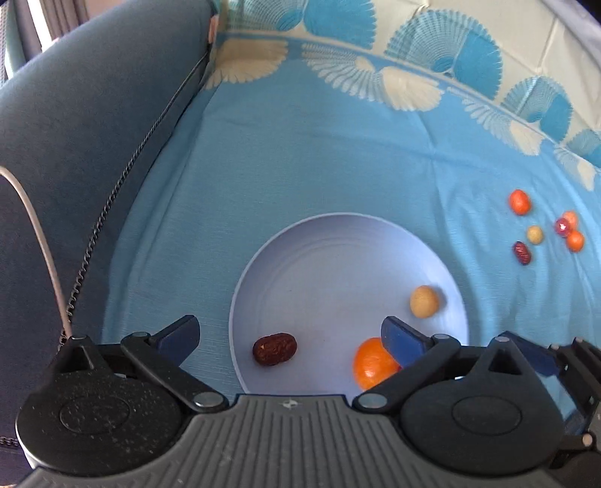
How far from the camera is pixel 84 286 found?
170mm

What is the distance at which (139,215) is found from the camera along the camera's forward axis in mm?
236

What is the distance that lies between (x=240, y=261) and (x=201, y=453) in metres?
0.192

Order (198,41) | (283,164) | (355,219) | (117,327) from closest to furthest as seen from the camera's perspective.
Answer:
1. (117,327)
2. (355,219)
3. (283,164)
4. (198,41)

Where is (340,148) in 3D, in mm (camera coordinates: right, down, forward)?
(58, -122, 314)

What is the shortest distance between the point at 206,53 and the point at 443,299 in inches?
18.81

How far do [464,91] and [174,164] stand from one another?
0.553m

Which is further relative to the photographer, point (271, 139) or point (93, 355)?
point (271, 139)

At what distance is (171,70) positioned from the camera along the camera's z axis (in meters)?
0.268

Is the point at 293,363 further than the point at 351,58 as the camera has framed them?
No

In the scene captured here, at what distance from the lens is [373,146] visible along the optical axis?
322 mm

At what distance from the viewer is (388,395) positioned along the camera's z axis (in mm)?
62

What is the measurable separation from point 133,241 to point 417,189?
1.002ft

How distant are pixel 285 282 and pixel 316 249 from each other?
0.128 feet

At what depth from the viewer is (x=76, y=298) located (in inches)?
6.25

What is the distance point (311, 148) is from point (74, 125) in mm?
247

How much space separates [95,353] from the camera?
0.072 metres

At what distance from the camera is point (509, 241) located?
0.911 feet

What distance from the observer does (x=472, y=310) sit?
0.752 ft

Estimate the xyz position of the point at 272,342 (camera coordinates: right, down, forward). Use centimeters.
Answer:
(-1.4, 6.4, 18.8)

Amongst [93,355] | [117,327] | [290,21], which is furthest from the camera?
[290,21]

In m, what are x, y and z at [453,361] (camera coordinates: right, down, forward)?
(0.055, 0.038, 0.079)

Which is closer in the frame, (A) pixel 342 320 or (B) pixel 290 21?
(A) pixel 342 320
